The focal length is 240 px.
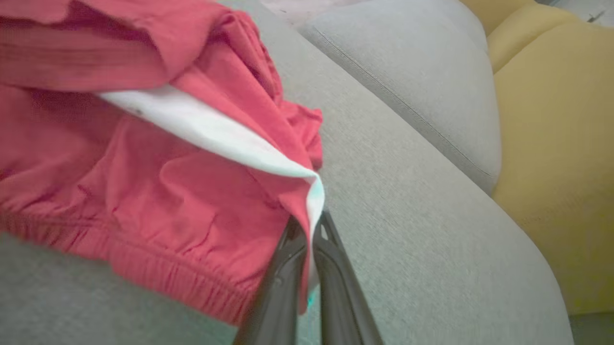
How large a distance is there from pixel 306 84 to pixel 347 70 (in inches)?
10.10

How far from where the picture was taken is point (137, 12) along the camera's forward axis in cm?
9.5

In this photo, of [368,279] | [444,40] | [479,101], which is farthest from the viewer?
[444,40]

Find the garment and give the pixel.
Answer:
[158,157]

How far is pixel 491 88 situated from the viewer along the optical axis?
74.3 centimetres

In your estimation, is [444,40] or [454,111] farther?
[444,40]

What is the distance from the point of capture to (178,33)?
10.1cm

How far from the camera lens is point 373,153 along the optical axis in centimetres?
24.1

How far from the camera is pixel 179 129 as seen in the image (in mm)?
98

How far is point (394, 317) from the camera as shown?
0.163 m

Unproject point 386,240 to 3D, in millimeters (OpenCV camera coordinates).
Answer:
(64, 40, 192)

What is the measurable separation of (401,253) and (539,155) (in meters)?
0.515

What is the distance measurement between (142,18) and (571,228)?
61.0 cm

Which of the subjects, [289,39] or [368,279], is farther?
[289,39]

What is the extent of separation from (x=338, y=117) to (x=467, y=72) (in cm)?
64.8

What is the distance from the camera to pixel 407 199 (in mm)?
230

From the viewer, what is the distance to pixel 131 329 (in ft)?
0.355

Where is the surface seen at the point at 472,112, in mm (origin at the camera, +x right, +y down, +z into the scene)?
(375, -180, 527)
